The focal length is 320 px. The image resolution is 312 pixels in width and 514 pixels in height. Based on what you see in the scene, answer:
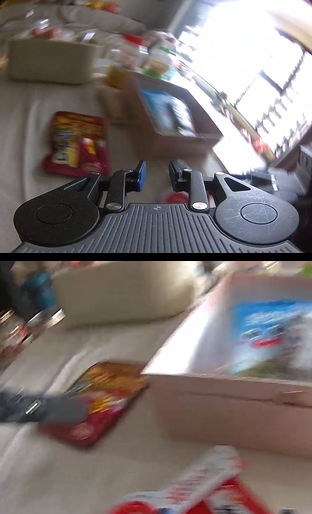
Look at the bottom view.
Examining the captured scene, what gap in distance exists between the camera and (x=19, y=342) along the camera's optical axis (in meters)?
0.898

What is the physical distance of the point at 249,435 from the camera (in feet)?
0.754

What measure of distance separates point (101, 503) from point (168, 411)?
90mm

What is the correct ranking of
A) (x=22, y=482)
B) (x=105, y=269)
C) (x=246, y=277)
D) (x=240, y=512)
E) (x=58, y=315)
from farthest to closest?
1. (x=58, y=315)
2. (x=105, y=269)
3. (x=246, y=277)
4. (x=22, y=482)
5. (x=240, y=512)

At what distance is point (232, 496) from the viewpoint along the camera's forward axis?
19.2 centimetres

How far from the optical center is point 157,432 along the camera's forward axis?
0.283 metres

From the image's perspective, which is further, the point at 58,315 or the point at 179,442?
the point at 58,315

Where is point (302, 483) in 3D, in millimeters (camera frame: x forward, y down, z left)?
(198, 65, -100)

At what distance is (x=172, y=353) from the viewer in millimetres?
271

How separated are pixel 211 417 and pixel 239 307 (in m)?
0.143

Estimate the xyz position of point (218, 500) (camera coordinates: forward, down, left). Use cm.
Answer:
(19.2, 7.1, -3.9)

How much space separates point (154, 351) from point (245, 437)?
200 millimetres

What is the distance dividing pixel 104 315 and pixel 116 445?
275 millimetres

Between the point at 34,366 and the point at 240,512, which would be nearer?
the point at 240,512

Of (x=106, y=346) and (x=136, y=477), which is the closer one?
(x=136, y=477)

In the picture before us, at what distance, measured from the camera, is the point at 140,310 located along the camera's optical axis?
0.469 meters

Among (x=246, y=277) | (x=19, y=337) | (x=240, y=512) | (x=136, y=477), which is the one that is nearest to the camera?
(x=240, y=512)

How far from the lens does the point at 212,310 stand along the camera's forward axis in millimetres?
335

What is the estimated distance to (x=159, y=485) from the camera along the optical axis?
0.773ft

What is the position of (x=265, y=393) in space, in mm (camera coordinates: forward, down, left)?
(201, 3, -70)

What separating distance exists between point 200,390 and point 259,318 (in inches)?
4.67

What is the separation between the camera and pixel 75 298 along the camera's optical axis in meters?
0.507

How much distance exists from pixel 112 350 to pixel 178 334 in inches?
6.86
